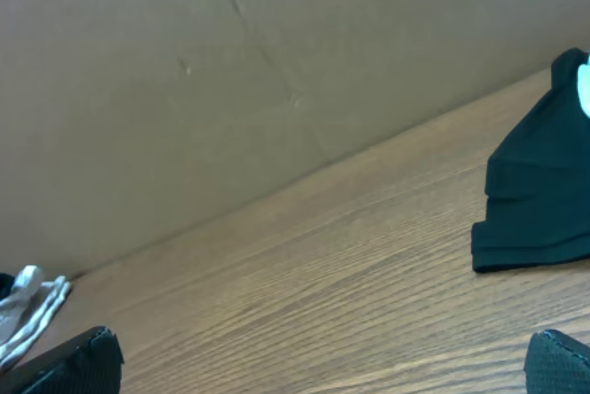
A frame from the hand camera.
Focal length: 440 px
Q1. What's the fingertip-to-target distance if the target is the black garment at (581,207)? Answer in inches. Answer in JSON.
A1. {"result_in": 11.8}

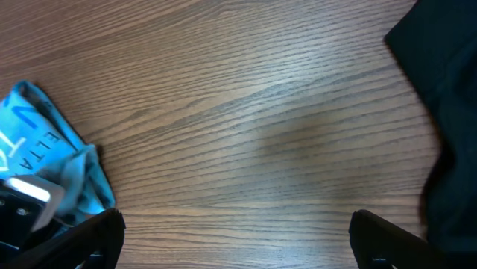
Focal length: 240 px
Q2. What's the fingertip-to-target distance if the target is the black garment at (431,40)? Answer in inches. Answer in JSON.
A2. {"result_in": 8.6}

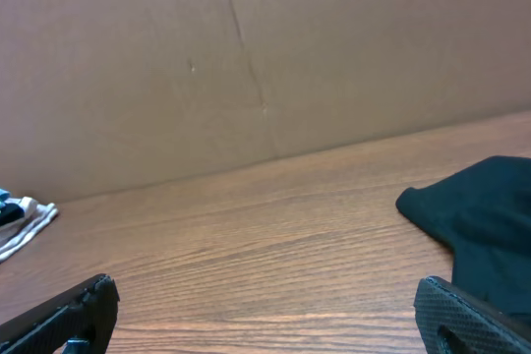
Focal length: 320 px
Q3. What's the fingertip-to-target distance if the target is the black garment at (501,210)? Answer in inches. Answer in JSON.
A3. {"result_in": 12.5}

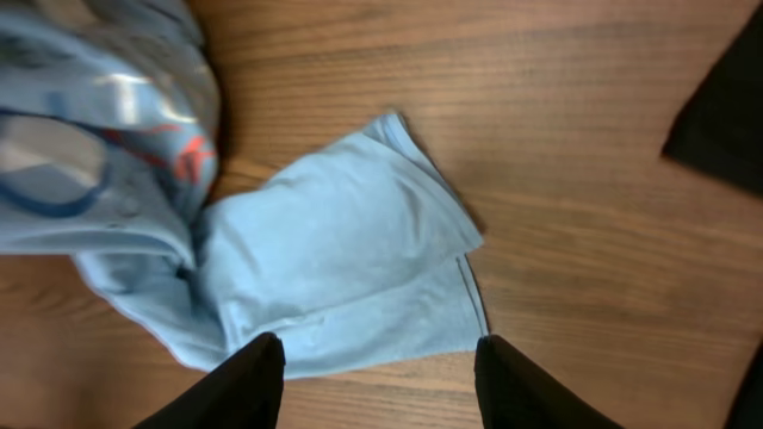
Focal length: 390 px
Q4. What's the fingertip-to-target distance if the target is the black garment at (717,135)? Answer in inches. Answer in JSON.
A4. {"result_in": 10.6}

